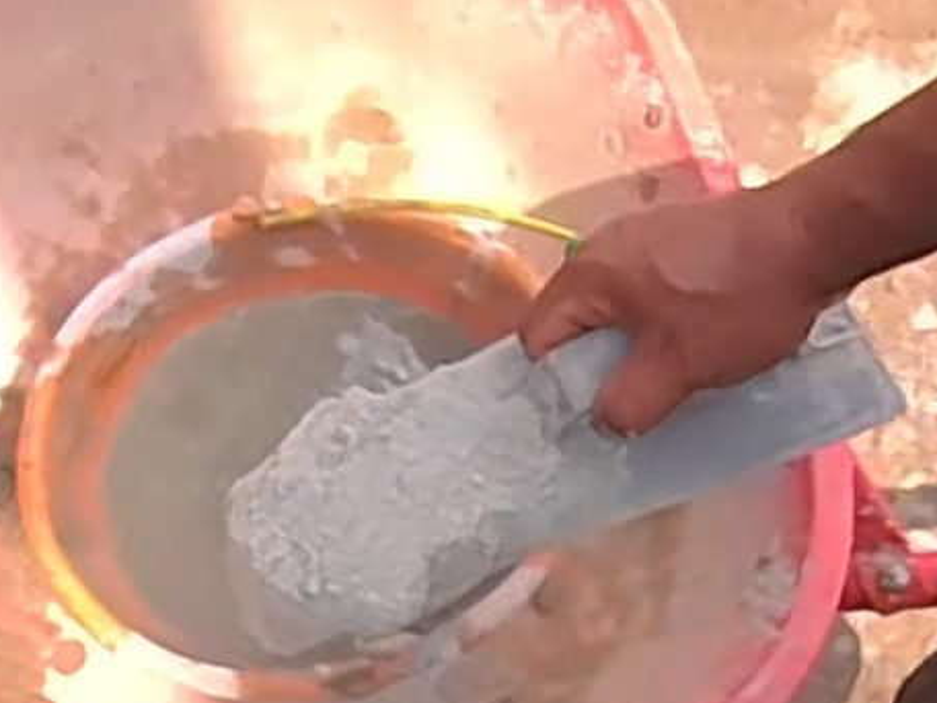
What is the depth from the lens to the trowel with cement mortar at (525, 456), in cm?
58.3
